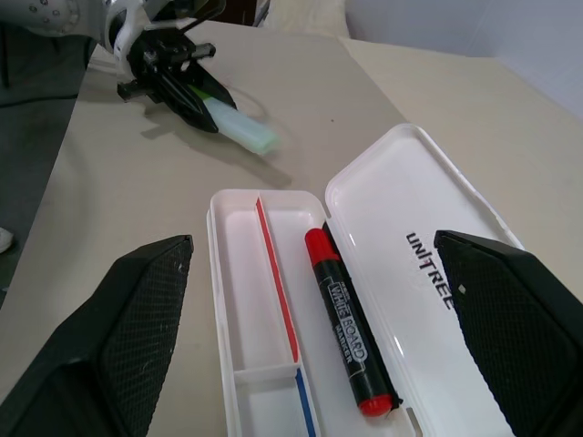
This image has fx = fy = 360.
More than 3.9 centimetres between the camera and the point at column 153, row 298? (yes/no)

yes

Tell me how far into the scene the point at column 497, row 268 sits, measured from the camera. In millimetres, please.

74 millimetres

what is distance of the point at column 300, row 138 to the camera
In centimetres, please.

36.1 centimetres

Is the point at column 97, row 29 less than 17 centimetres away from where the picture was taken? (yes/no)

no

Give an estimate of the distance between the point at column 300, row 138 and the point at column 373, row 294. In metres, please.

0.189 metres

